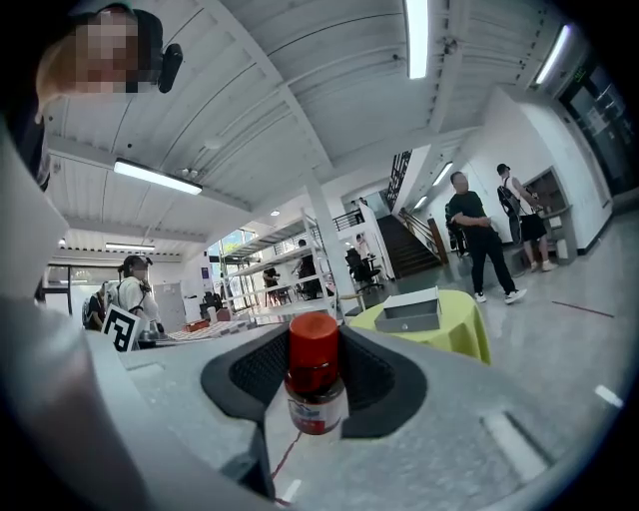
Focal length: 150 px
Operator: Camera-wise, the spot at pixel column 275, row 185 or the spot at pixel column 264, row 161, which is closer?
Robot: spot at pixel column 264, row 161
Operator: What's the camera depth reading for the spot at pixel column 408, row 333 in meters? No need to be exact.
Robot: 0.4
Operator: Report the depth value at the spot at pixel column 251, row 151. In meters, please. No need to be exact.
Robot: 1.7
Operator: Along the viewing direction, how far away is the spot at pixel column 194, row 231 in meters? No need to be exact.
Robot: 3.2
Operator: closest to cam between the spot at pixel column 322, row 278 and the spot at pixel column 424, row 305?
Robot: spot at pixel column 424, row 305
